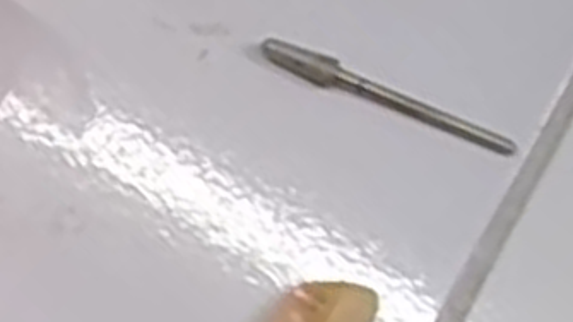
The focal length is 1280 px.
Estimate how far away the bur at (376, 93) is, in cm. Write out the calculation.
Edges: (260, 45), (516, 147)
True size ≈ 4.5 cm
Size in pixels = √((516 - 260)² + (147 - 45)²) = 276 px
Depth = focal length × true size / size in pixels = 1280 × 4.5 / 276 = 20.9 cm
